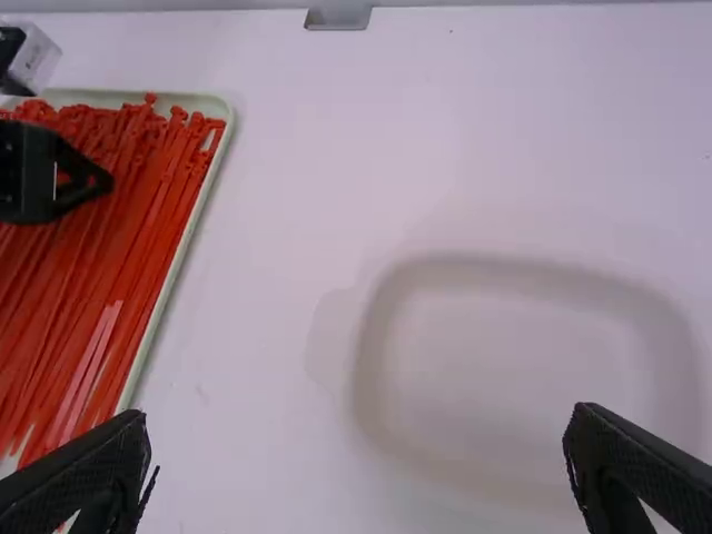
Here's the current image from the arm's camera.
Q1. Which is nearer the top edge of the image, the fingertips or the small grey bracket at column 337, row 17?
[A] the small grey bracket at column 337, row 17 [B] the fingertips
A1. A

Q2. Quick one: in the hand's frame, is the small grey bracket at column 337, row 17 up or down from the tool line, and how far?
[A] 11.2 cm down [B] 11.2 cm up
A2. B

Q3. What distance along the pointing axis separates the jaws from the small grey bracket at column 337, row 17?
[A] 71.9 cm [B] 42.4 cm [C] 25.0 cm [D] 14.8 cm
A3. B

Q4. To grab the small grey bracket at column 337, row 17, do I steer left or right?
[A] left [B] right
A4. A

